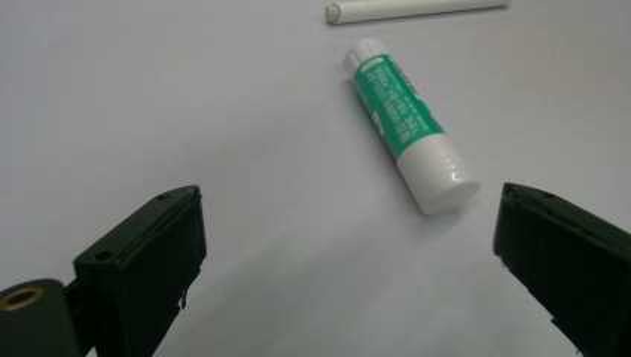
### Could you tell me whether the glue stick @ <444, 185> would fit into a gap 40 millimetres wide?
Yes

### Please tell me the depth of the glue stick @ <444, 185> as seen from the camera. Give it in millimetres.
About 128 millimetres.

